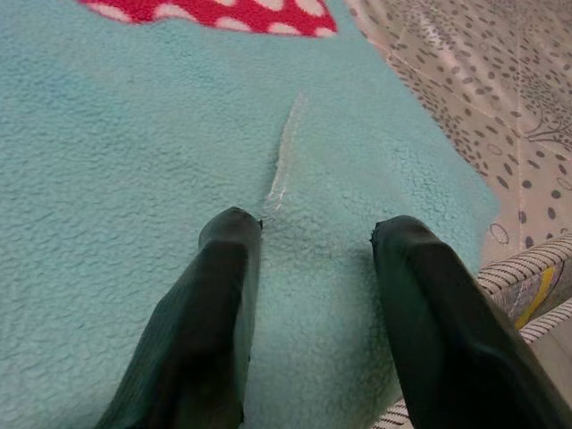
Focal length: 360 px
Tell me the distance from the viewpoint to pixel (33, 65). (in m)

I'd estimate 0.105 meters.

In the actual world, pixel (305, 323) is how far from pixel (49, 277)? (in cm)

Around 6.2 centimeters.

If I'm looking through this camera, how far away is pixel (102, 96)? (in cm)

I'd say 10.9 centimeters.

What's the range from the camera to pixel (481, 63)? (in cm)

It's roughly 24.7 centimeters from the lens.

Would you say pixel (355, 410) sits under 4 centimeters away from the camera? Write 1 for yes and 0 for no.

0

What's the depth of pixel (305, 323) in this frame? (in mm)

The camera is 93 millimeters from pixel (305, 323).

